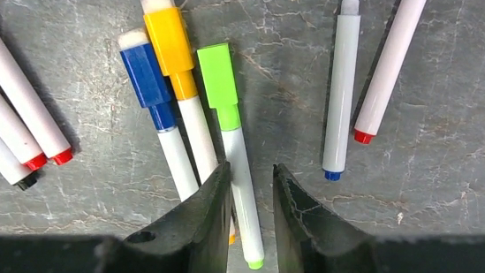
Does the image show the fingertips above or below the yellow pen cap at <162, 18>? Below
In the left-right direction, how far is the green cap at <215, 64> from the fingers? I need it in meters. Left: 0.014 meters
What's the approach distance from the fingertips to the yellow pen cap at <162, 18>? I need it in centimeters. 3.4 centimeters
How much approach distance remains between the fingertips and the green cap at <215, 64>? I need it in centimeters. 2.4 centimeters
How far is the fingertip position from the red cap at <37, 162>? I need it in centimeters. 9.2 centimeters
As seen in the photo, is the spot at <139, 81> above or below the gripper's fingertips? Above
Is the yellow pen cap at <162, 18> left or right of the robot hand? Left
